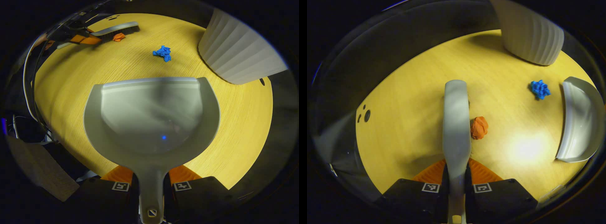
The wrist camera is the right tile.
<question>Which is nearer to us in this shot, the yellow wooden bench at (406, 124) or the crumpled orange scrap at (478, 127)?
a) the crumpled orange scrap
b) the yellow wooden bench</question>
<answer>a</answer>
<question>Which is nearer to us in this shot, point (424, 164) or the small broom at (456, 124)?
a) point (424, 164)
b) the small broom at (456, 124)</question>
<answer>b</answer>
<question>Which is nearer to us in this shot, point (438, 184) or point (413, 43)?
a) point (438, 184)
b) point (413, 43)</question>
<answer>a</answer>
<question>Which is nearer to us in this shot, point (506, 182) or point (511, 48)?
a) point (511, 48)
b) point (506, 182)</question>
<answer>b</answer>
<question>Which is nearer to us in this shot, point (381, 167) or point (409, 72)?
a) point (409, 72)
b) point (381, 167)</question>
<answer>b</answer>
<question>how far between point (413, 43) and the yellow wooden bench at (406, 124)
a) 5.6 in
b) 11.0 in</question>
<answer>b</answer>
